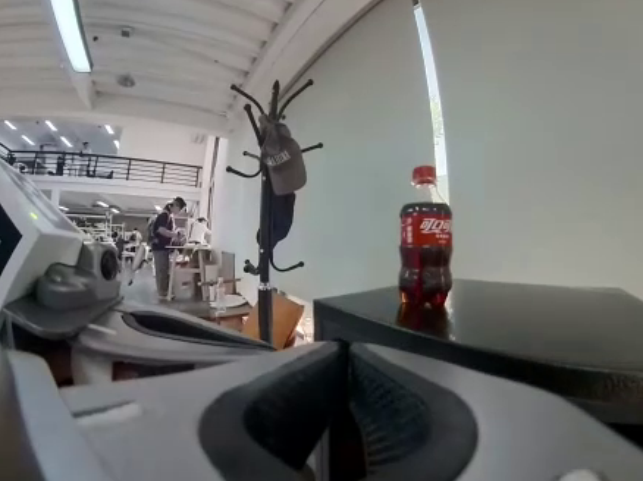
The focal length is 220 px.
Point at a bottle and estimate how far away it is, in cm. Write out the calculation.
Pixel: (427, 236)
Opposite edges: (401, 236), (451, 236)
Size in the image = 451 - 401 = 50 px
Real size ~ 5.5 cm
Depth = focal length * real size / size in the image = 220 * 5.5 / 50 = 24.2 cm
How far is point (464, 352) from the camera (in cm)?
13.3
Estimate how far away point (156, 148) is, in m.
5.409
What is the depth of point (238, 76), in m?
2.040
